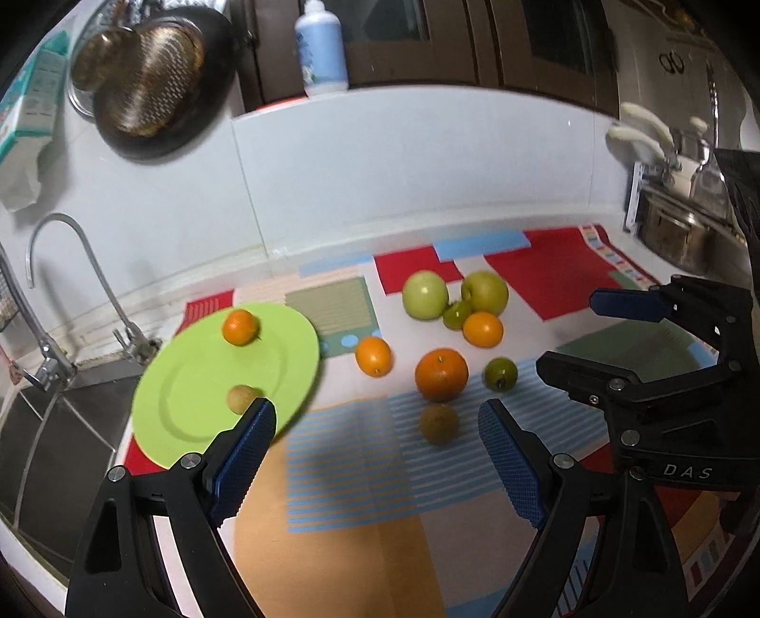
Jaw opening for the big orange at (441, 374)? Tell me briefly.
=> The big orange at (441, 374) is approximately 1.6 inches in width.
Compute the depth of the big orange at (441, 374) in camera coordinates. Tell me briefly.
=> The z-distance from the camera to the big orange at (441, 374) is 8.2 inches.
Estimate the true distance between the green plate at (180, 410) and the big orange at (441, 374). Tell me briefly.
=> distance from the green plate at (180, 410) to the big orange at (441, 374) is roughly 9.8 inches
